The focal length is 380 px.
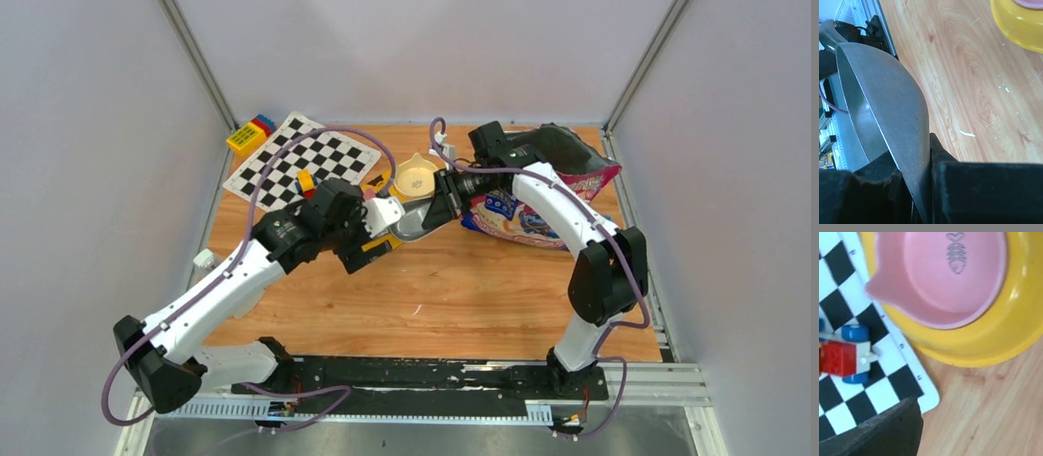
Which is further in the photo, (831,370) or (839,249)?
(839,249)

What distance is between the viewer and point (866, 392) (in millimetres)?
467

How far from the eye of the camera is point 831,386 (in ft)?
1.625

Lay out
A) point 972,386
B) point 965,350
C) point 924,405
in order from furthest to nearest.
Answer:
point 924,405 > point 972,386 > point 965,350

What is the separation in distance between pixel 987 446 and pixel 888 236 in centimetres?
22.4

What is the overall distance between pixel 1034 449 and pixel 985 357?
104 millimetres

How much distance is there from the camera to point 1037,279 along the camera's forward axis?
309 mm

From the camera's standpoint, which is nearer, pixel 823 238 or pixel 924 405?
pixel 924 405

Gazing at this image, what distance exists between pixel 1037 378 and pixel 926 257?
0.154m

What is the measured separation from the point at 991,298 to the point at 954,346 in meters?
0.061

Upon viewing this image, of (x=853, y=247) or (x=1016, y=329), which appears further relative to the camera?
(x=853, y=247)

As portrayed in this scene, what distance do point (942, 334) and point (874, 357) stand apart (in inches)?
4.48

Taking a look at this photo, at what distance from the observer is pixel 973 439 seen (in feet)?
1.312

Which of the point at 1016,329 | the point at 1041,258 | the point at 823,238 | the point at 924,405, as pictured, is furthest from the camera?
the point at 823,238

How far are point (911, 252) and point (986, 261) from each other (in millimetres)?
82

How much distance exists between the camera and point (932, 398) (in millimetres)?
415

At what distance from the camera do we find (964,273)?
0.355 m

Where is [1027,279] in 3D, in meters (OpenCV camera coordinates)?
(0.078, -0.053, 0.305)

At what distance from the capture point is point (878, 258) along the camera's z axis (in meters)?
0.370

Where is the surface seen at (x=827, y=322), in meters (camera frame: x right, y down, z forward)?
(-0.113, -0.024, 0.482)

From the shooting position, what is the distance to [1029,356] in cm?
35.1

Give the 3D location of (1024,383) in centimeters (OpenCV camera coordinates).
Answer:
(8.9, 3.8, 35.8)

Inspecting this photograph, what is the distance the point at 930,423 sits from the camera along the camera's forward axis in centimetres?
42.7
